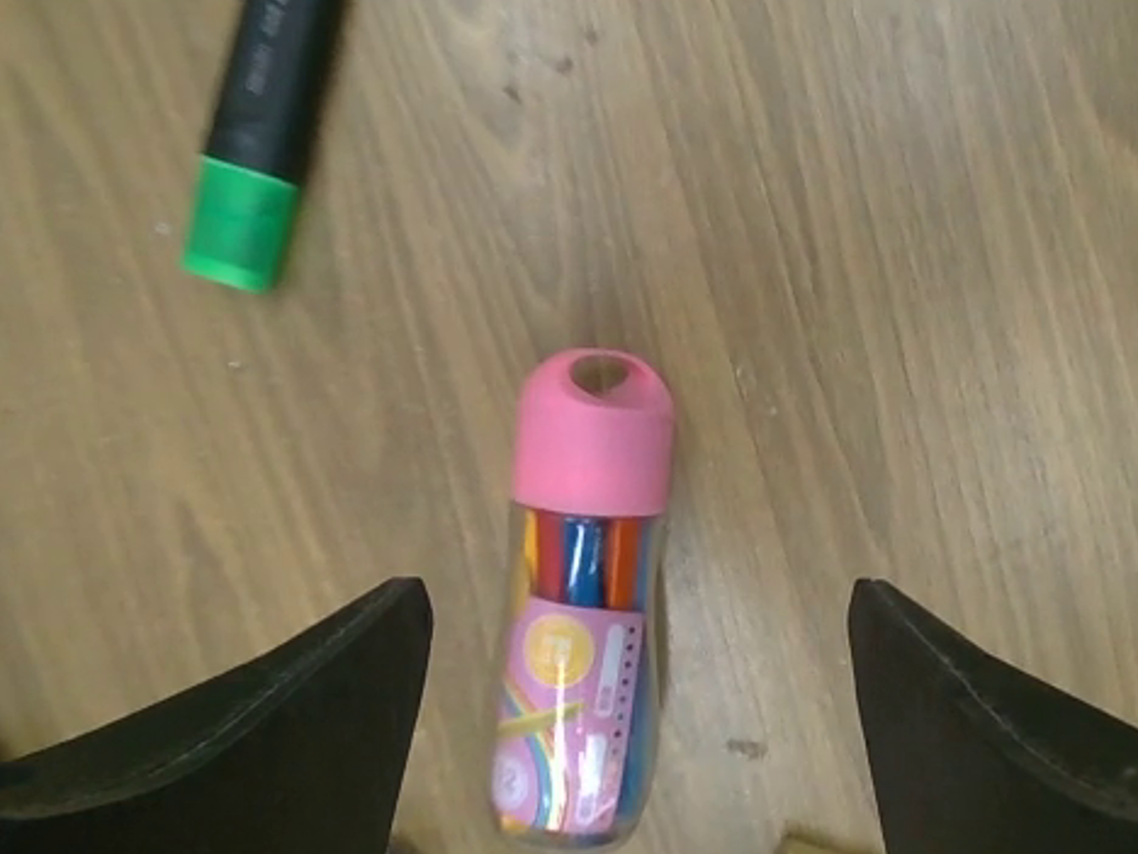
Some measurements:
Keeping the pink-capped bottle at pixel (599, 419) visible while masking the black marker at pixel (290, 20), from which side of the image should a card slide in: left or right?
A: right
B: left
Answer: B
In 'from the camera, the black marker at pixel (290, 20) is on the ___ of the pink-capped bottle at pixel (599, 419)', which option is incorrect, right or left?
A: left
B: right
Answer: B
